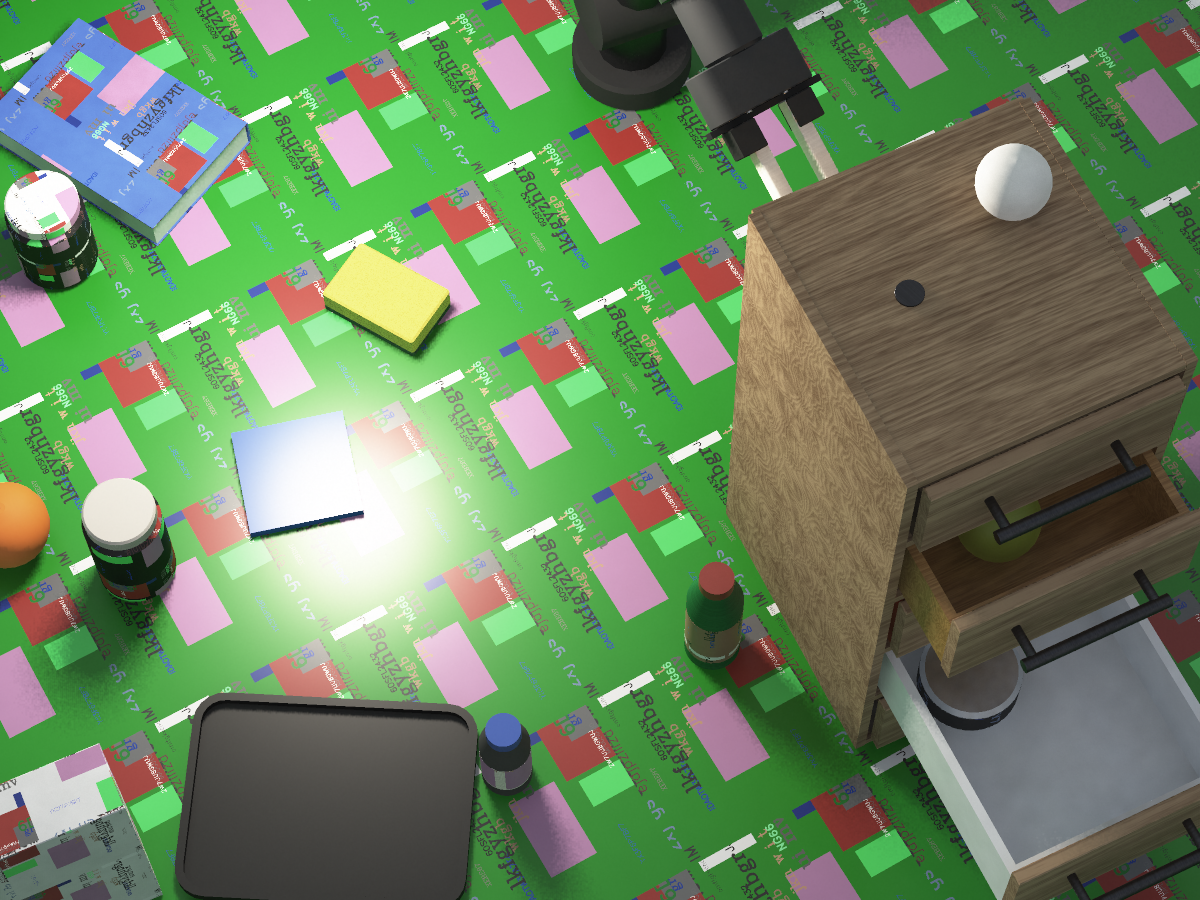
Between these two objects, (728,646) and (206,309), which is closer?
(728,646)

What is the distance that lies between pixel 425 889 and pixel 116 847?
27.8cm

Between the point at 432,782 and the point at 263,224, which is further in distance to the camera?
the point at 263,224

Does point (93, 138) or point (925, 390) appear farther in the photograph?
point (93, 138)

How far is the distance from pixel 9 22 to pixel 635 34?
62.7 cm

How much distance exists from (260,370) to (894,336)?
782mm

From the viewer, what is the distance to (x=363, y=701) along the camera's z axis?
2.608 meters

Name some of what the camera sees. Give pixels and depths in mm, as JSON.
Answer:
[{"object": "tray", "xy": [326, 799], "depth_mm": 2576}, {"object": "ball", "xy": [1013, 182], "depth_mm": 2182}]

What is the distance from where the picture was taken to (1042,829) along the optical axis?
2.444 metres

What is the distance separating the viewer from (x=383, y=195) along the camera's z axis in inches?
112.09

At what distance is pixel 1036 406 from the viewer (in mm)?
2160

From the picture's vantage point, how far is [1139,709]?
8.168 feet

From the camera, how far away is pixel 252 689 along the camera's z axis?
8.612ft

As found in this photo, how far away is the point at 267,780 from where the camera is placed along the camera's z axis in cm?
258.4

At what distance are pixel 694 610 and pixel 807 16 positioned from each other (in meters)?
0.693

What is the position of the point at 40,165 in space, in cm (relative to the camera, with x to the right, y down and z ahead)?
(-53.0, -27.0, 285.3)

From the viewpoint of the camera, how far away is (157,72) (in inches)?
113.01

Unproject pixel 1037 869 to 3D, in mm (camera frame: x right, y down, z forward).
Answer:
(340, 326, 2337)
